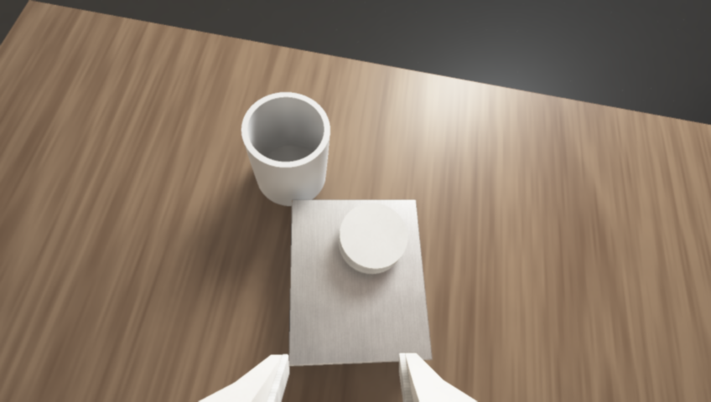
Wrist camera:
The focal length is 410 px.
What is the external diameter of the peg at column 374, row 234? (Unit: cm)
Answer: 4 centimeters
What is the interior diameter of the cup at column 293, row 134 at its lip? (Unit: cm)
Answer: 4 centimeters
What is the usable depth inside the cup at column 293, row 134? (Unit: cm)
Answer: 6 centimeters
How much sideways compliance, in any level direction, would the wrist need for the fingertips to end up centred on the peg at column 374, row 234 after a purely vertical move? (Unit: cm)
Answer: 7 centimeters
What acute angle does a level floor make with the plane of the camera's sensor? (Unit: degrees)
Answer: 23°
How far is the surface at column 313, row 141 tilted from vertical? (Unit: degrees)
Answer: 1°
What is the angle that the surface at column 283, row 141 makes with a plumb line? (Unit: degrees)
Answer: 2°
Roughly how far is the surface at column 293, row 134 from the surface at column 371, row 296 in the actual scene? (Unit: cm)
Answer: 12 centimeters
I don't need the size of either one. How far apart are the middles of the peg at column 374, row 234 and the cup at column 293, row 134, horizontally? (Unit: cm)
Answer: 8 centimeters
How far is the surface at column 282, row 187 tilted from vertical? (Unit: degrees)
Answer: 1°
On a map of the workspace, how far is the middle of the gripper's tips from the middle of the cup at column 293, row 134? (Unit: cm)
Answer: 13 centimeters
